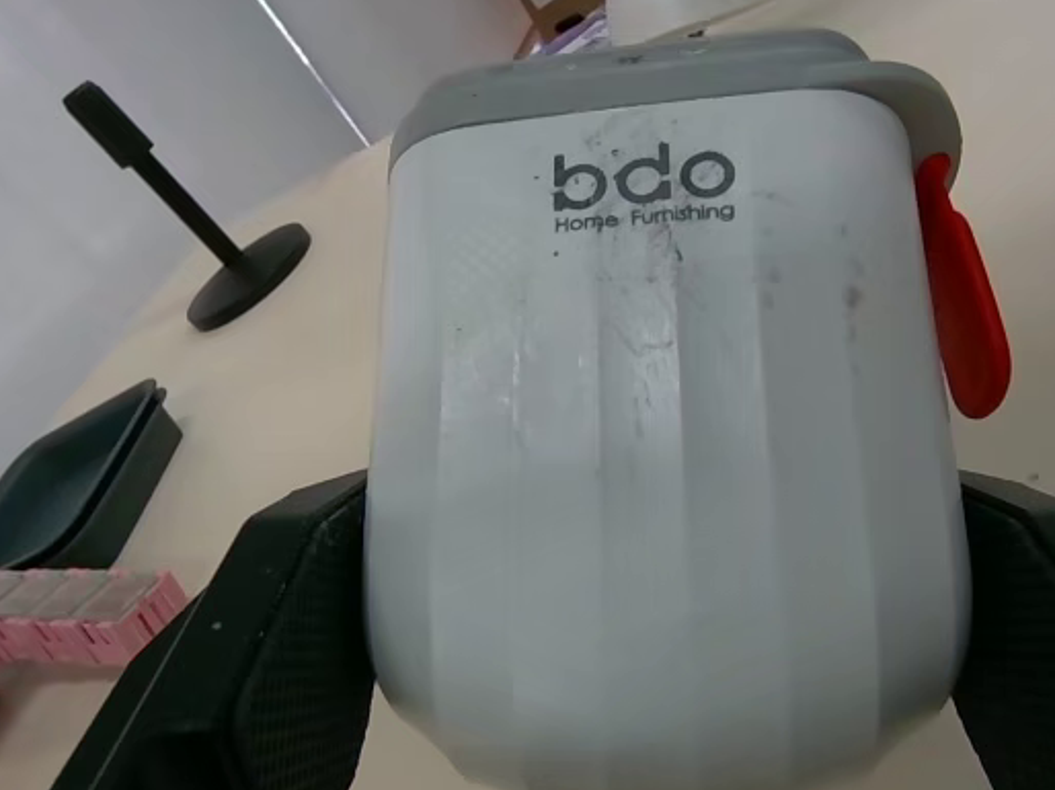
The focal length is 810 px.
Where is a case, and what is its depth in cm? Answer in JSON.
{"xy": [661, 427], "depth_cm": 7.4}
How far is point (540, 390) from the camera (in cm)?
7.8
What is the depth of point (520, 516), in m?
0.075
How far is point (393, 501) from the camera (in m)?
0.080
